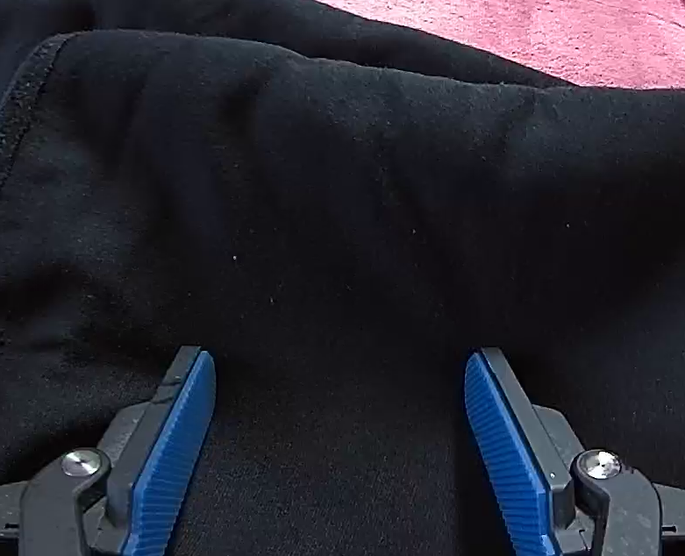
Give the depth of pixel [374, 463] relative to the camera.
I'd say 4.4 inches.

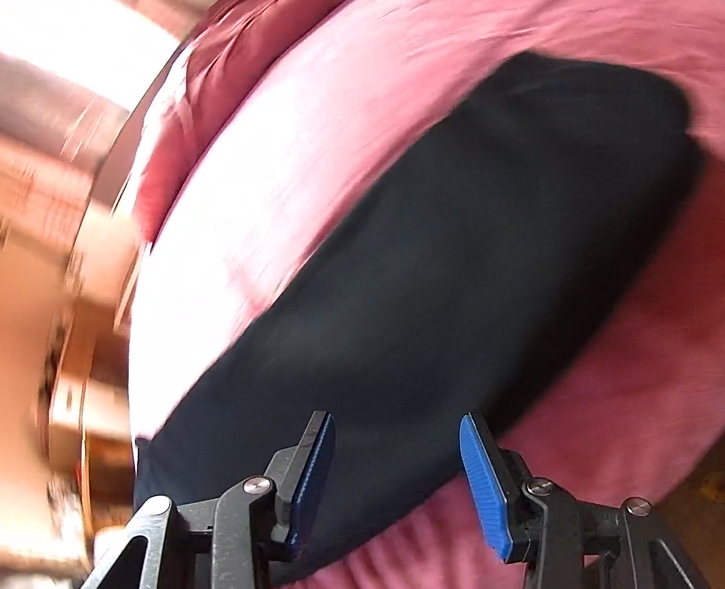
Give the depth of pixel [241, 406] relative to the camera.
I'd say 9.4 inches.

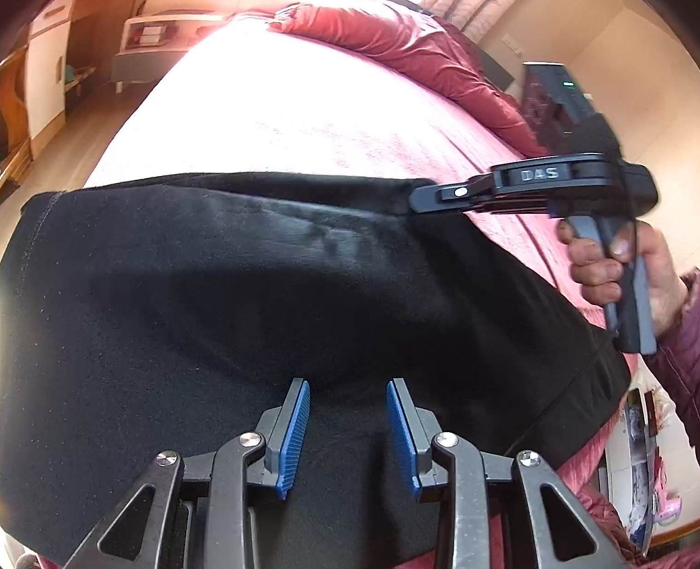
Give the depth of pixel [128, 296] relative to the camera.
I'd say 4.0 inches.

